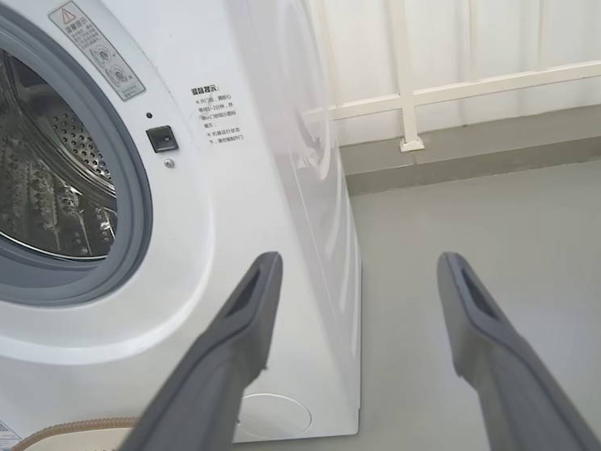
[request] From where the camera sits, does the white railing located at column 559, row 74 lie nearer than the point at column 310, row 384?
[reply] nope
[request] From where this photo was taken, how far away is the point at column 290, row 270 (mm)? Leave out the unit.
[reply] 389
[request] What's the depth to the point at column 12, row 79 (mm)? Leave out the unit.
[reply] 689
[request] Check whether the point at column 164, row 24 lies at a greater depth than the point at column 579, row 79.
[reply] nope
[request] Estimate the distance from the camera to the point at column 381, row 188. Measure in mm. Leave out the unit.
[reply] 1096
